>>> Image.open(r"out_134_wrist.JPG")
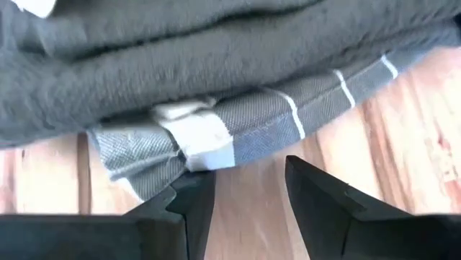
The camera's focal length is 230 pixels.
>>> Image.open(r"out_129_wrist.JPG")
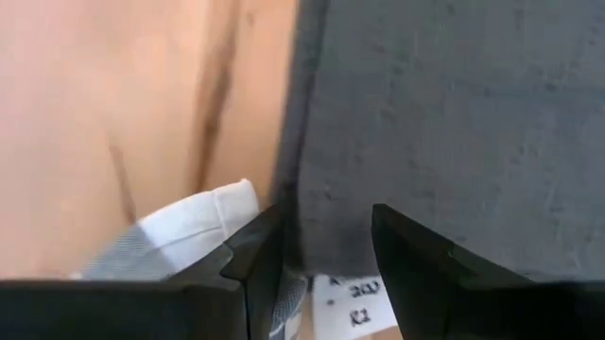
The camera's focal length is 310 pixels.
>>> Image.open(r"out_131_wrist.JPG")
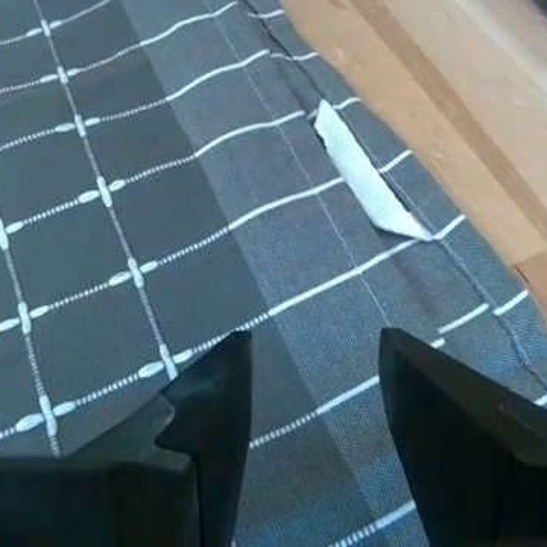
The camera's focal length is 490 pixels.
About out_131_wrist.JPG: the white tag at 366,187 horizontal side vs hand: right
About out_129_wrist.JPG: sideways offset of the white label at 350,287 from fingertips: right 0.01 metres
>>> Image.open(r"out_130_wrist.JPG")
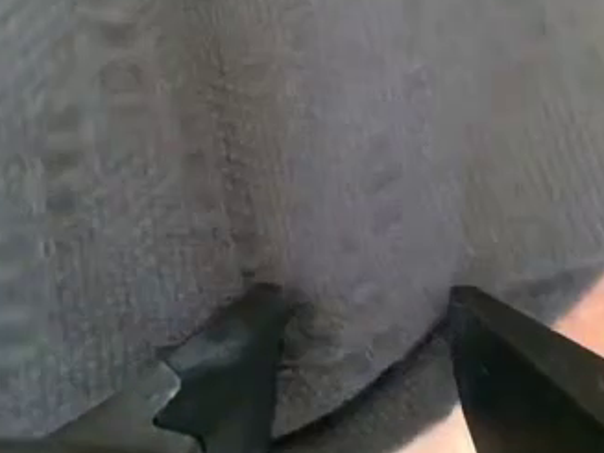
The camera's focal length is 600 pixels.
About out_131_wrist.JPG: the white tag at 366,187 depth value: 0.17 metres
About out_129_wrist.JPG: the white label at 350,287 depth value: 0.12 metres
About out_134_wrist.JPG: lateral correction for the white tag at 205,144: left
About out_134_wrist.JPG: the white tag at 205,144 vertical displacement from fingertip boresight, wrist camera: up 0.02 metres
